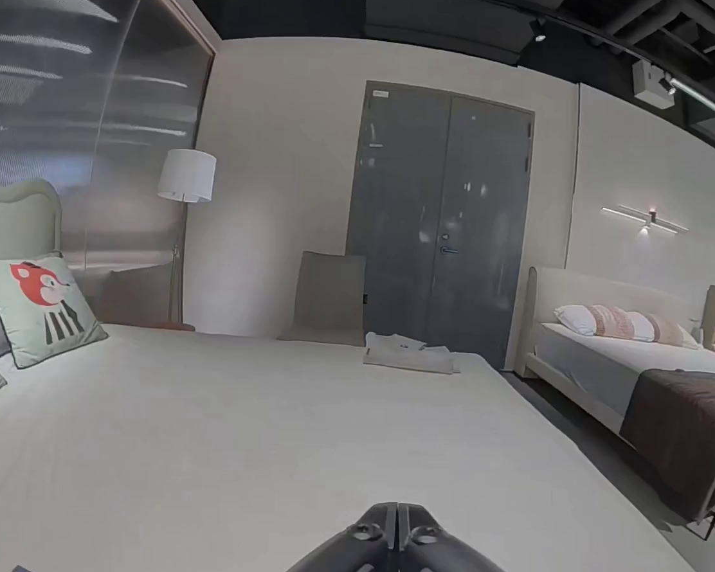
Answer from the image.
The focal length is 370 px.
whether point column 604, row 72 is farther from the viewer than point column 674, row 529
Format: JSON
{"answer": true}

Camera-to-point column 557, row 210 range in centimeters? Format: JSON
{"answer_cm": 283}

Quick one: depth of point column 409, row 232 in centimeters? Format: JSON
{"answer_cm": 289}

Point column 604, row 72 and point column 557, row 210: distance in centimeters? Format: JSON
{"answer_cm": 168}

